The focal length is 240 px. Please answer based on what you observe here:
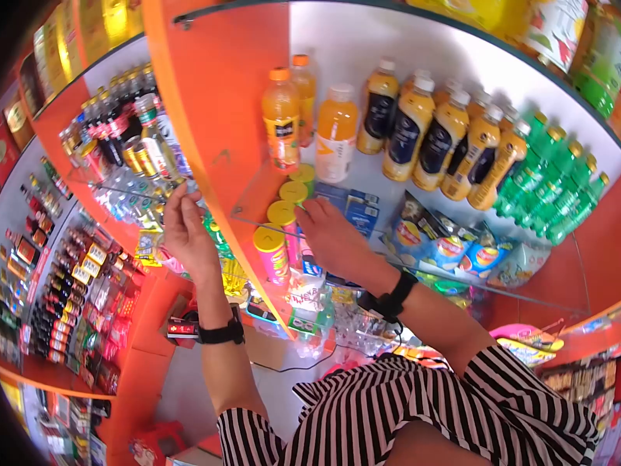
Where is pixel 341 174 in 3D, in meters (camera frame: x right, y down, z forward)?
(0.055, -0.107, 0.424)

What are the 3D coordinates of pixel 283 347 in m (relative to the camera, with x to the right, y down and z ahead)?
(-0.231, 0.894, 1.723)

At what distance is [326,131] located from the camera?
36.0cm

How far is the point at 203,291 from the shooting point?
0.920 feet

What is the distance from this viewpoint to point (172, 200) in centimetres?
26.7

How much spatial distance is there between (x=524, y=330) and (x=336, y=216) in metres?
0.64

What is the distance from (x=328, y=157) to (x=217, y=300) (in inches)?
11.22

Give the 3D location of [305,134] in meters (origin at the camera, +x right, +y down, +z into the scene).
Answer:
(-0.013, -0.207, 0.472)

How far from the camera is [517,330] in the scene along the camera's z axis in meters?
0.45

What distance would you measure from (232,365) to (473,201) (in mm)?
528

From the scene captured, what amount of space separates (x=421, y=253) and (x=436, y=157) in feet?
1.04

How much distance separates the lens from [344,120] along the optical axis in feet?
1.12

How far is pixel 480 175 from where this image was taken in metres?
0.37

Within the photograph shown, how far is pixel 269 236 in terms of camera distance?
0.52 metres

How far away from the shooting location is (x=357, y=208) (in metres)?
0.65

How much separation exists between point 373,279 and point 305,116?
34.8cm

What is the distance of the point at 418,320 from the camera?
0.28 m

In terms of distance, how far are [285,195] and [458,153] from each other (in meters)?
0.40
